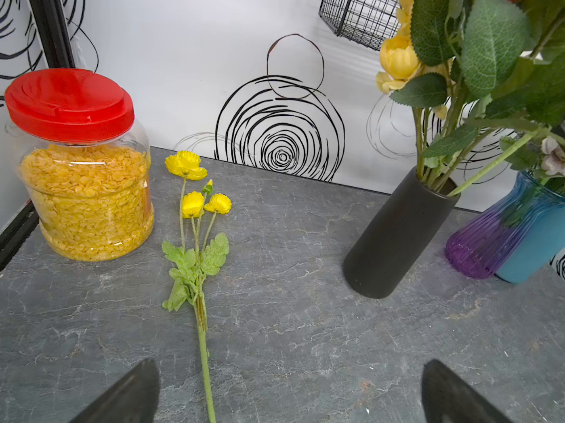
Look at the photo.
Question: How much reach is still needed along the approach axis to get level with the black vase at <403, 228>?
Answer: About 270 millimetres.

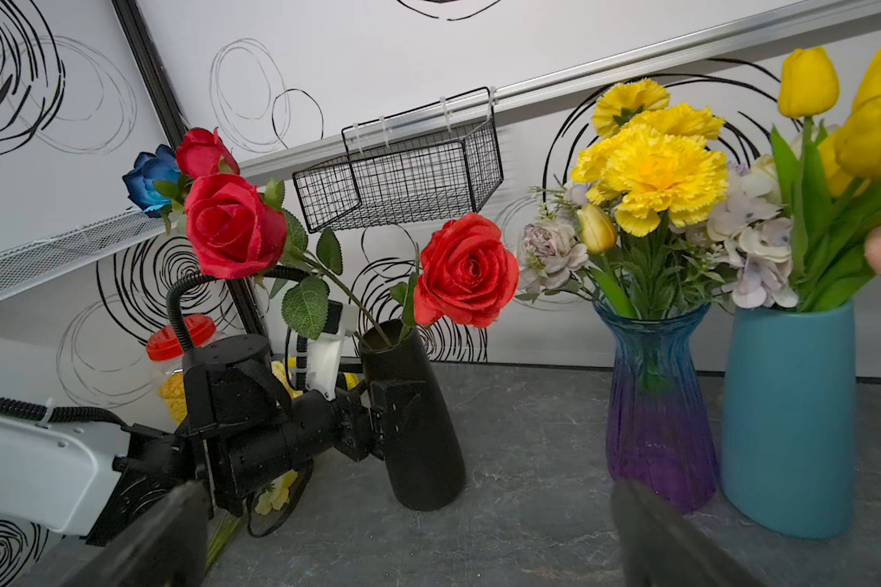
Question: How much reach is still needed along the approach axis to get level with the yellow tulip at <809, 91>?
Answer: About 255 millimetres.

